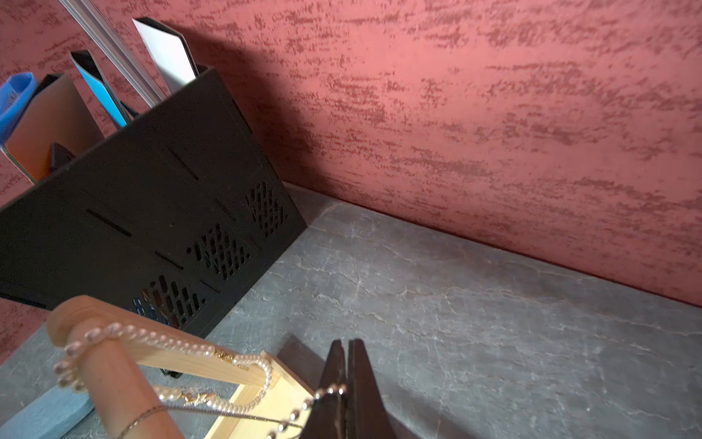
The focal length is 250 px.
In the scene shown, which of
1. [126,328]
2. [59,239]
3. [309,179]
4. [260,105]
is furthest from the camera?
[309,179]

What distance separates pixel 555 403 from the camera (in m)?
0.252

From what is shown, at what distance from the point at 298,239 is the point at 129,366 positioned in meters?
0.334

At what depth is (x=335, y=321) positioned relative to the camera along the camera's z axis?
0.351 meters

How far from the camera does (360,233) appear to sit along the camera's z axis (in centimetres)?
42.6

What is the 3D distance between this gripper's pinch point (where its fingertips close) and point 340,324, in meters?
0.269

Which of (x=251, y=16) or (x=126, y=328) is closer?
(x=126, y=328)

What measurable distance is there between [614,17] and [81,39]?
0.773 metres

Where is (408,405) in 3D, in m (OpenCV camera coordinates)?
(0.070, 0.201, 0.279)

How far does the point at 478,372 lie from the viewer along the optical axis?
0.280 m

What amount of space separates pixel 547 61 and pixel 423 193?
19.9cm

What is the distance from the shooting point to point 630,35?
0.155m

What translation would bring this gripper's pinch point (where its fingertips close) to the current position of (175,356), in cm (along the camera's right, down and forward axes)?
(-11.7, 3.9, 7.3)

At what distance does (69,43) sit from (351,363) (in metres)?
0.732

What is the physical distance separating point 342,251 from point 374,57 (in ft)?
0.872

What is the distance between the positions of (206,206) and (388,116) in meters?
0.243

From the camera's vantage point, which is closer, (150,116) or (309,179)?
(150,116)

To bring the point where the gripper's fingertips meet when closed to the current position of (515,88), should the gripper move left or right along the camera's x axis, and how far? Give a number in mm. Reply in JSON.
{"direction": "right", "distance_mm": 142}

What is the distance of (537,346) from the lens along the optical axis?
281 millimetres

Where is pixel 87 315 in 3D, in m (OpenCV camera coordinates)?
(-0.145, 0.053, 0.138)

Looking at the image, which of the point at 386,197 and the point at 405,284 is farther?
the point at 386,197

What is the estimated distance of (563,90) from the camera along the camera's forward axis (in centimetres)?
19.3

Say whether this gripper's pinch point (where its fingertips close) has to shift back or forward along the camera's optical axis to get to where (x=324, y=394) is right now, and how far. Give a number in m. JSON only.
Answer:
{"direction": "back", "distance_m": 0.027}

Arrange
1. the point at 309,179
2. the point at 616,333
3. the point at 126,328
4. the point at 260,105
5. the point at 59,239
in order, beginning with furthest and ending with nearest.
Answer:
the point at 309,179 → the point at 260,105 → the point at 616,333 → the point at 59,239 → the point at 126,328

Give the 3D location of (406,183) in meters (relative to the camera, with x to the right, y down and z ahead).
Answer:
(0.089, -0.044, 0.368)

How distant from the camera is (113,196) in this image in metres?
0.227

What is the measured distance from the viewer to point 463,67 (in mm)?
216
